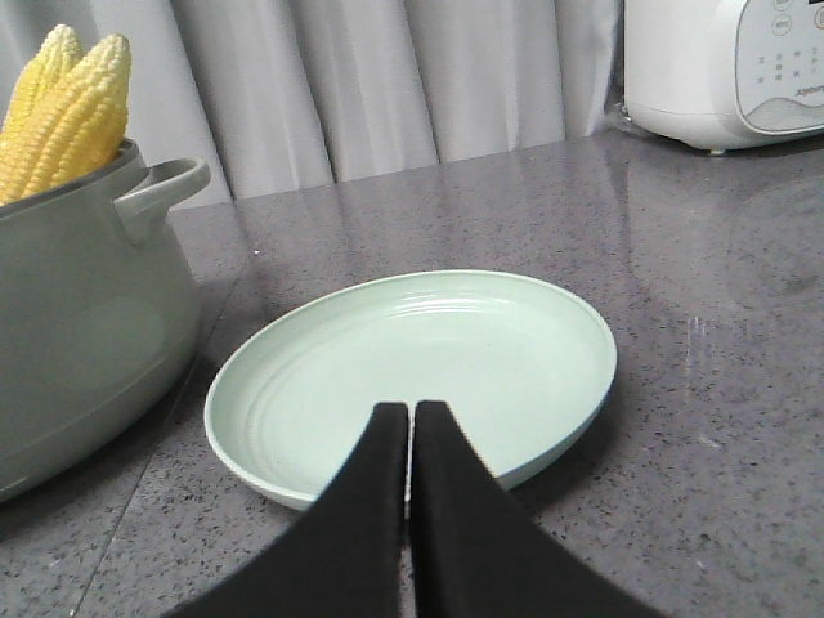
lateral correction for the round white plate - right
lateral correction for the pot - left
forward reach from the gripper tips to the pot - 182 mm
end effector advance needed to reach the round white plate - 212 mm
